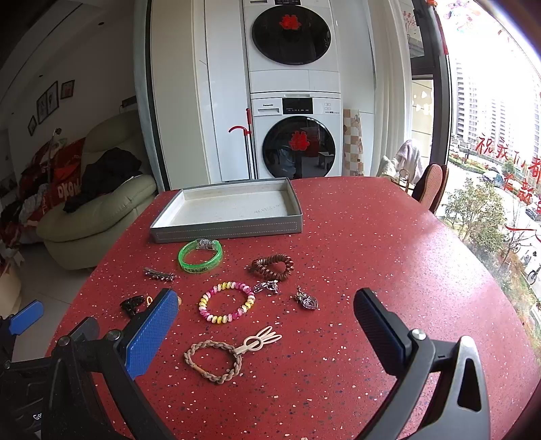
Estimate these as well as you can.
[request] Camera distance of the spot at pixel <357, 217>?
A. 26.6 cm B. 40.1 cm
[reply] B.
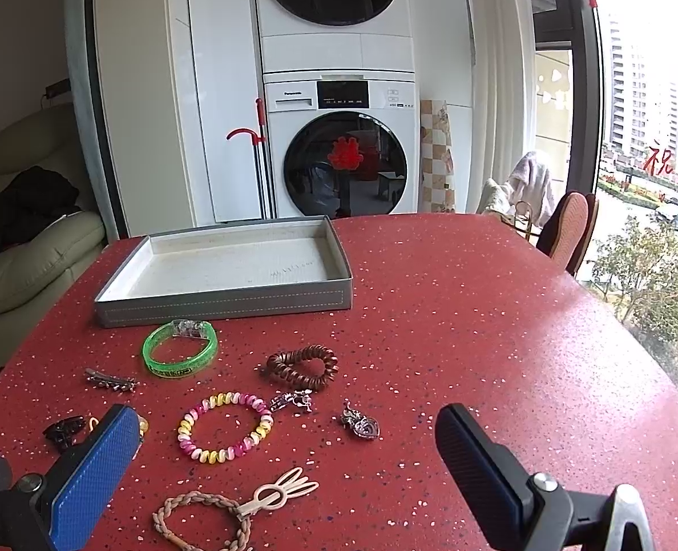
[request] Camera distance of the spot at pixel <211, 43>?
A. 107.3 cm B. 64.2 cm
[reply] A.
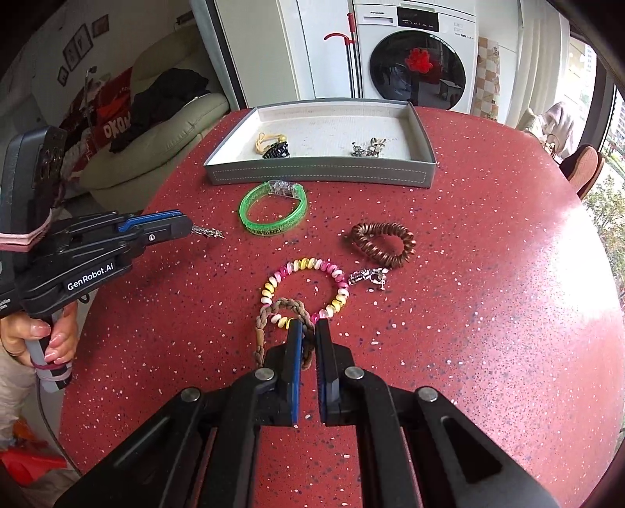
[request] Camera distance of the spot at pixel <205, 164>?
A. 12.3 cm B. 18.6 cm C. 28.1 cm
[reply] C.
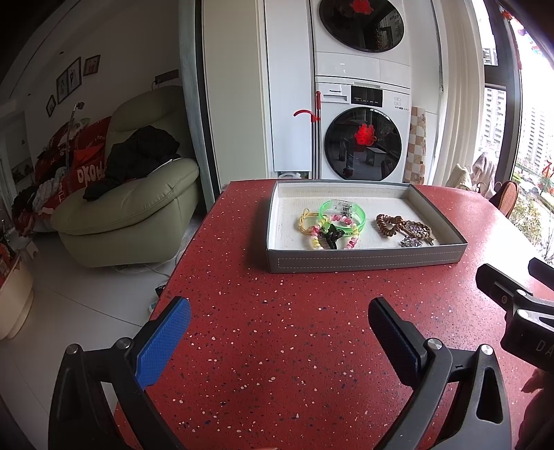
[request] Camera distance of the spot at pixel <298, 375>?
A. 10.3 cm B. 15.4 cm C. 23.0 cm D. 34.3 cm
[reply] B.
